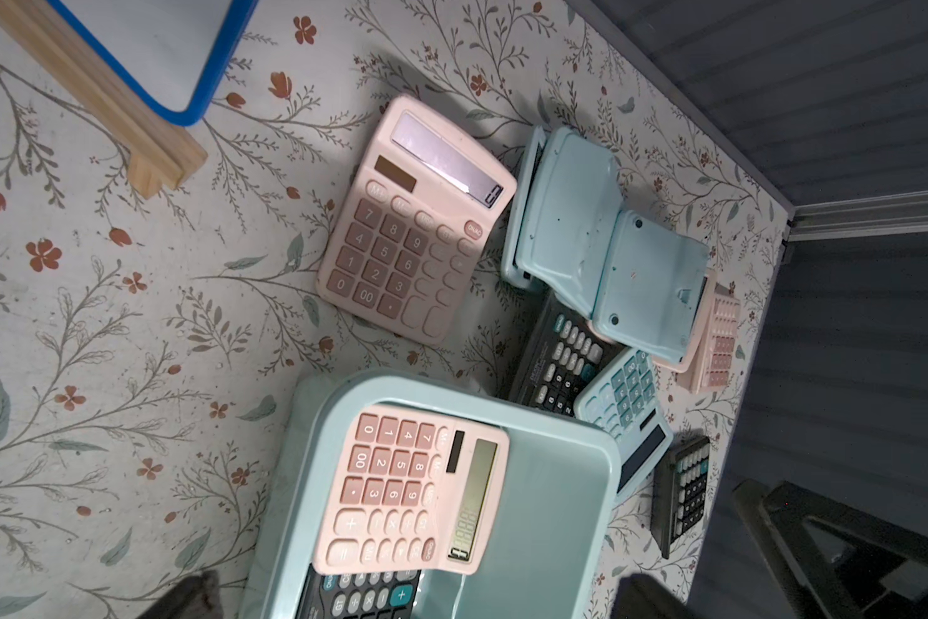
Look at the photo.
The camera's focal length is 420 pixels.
> If the image is covered over from the bottom upward, is the pink calculator @ 421,466 hidden before the black calculator @ 355,609?
no
> If you scatter-plot the objects' pixel coordinates on matplotlib's default y-up axes without inverting them, which of the pink calculator @ 421,466 or the black calculator @ 355,609 is plotted lower?
the pink calculator
